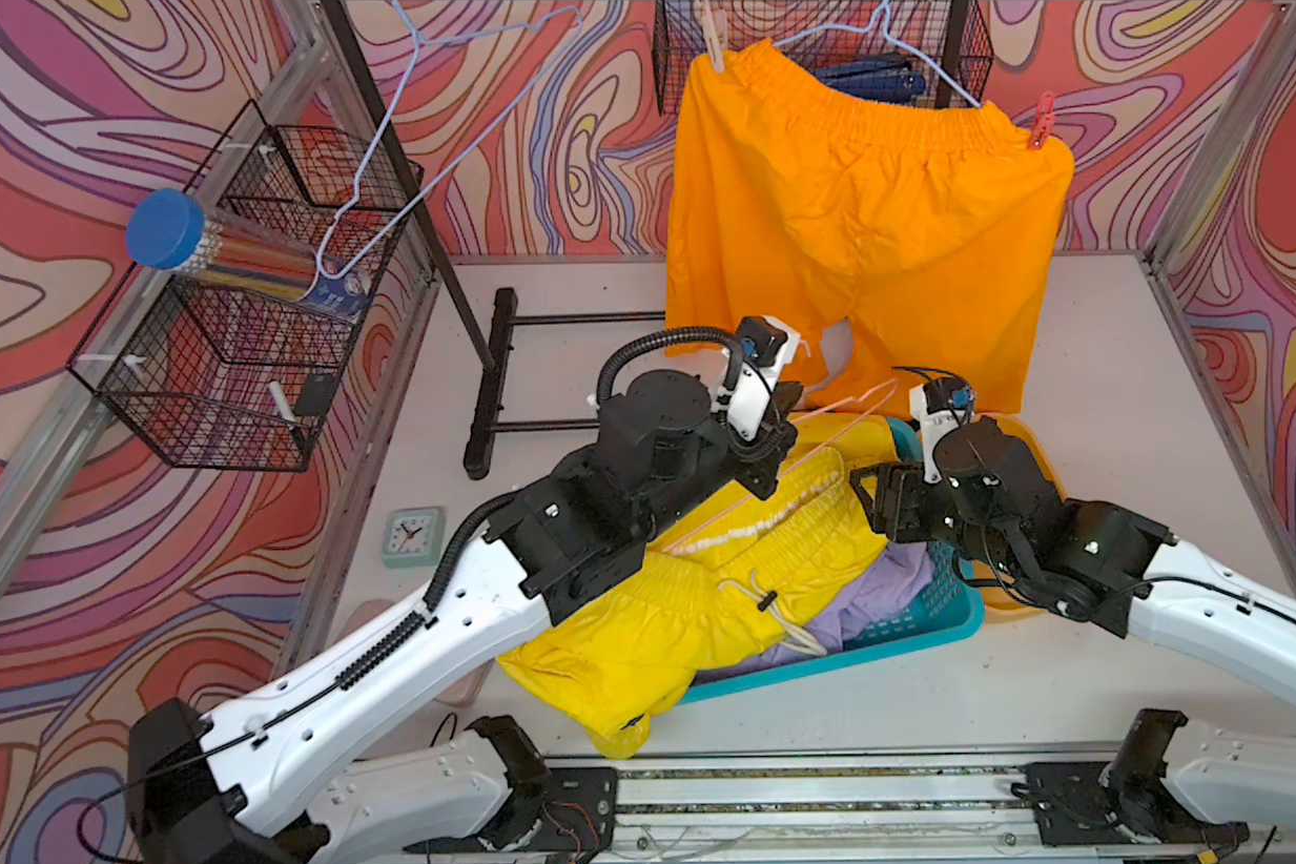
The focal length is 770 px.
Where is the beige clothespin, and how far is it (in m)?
(717, 28), 0.763 m
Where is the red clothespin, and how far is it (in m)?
(1047, 117), 0.648 m
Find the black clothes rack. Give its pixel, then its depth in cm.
(496, 428), 102.2 cm
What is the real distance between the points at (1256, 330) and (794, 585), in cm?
72.6
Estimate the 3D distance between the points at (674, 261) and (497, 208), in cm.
36.6
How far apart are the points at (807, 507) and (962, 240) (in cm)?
31.2
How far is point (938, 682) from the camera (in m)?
0.824
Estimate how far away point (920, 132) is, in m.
0.719
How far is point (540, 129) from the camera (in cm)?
108.9
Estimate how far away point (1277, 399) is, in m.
0.998
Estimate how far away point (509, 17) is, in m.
0.962
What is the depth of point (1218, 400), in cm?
111.4
